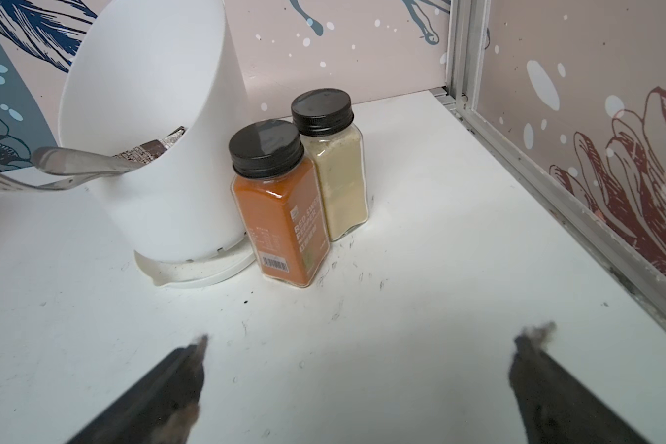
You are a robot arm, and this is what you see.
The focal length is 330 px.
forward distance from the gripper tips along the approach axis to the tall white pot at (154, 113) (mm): 196
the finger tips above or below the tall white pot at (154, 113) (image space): below
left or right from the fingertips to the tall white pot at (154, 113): left
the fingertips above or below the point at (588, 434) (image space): above
